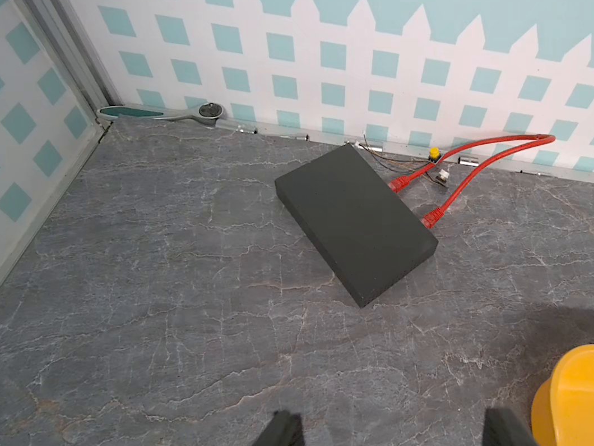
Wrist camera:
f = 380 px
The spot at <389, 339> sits 34.0 cm from the camera.
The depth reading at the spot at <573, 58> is 35.4 cm.
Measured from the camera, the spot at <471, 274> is 36.6 cm away.
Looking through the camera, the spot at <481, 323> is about 33.8 cm away.
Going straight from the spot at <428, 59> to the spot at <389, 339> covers 28.8 cm.
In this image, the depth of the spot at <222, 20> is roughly 43.4 cm.
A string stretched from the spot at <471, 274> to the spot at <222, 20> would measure 37.0 cm.
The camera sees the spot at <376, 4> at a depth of 37.4 cm.
